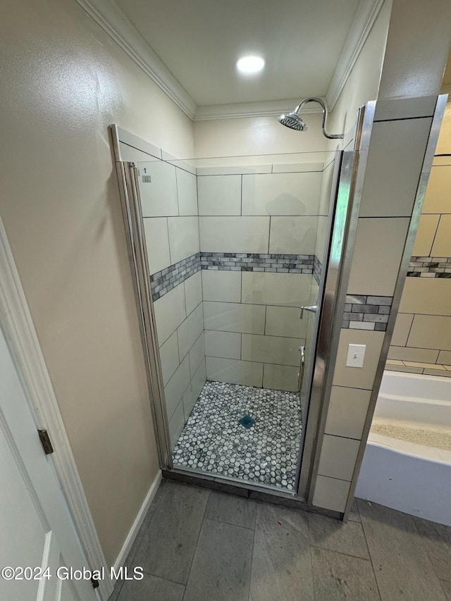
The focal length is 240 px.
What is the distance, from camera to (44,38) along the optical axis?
0.68 meters

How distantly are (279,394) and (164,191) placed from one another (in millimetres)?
1917

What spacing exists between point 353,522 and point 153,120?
2432 mm

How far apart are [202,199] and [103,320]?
1288 mm

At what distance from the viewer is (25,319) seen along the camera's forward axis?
66 cm

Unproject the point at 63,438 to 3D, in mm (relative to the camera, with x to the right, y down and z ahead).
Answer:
(-536, 456, 797)

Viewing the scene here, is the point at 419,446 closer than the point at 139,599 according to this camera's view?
No

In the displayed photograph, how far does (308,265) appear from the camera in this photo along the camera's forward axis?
1854mm

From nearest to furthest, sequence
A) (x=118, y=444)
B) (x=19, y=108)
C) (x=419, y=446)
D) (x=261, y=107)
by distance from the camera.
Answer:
(x=19, y=108) < (x=118, y=444) < (x=419, y=446) < (x=261, y=107)

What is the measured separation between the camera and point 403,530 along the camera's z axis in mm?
1285

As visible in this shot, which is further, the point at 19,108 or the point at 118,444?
the point at 118,444

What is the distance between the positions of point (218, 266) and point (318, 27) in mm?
1404

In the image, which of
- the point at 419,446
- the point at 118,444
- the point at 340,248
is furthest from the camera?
the point at 419,446

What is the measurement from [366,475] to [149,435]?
1.25m

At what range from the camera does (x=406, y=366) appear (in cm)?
171

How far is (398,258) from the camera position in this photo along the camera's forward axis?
0.89 meters

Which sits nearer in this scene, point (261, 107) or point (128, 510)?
point (128, 510)

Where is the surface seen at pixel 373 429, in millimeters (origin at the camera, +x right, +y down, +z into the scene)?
(1000, 873, 1636)

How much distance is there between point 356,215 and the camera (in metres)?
0.86

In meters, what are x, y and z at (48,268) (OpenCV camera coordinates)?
(-0.54, -0.10, 0.73)

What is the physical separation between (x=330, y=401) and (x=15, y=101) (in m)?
1.51

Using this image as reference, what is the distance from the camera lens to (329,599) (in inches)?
41.6

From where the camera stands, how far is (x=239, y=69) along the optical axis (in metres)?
1.27
